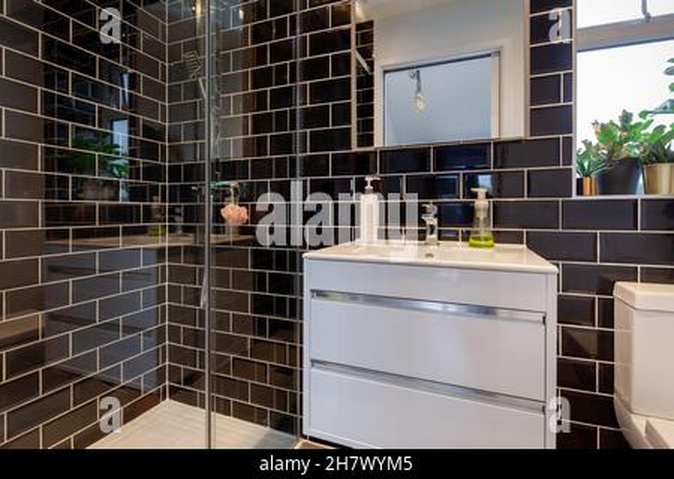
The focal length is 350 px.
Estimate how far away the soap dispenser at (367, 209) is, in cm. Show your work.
Edges: (369, 174), (369, 243)
Physical size ≈ 29.1 cm
Apparent size = 243 - 174 = 69 px
Depth = focal length * physical size / apparent size = 350 * 29.1 / 69 = 147.6 cm
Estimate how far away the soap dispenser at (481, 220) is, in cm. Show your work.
Edges: (484, 187), (481, 247)
Physical size ≈ 22.7 cm
Apparent size = sqrt((484 - 481)^2 + (247 - 187)^2) = 60 px
Depth = focal length * physical size / apparent size = 350 * 22.7 / 60 = 132.4 cm
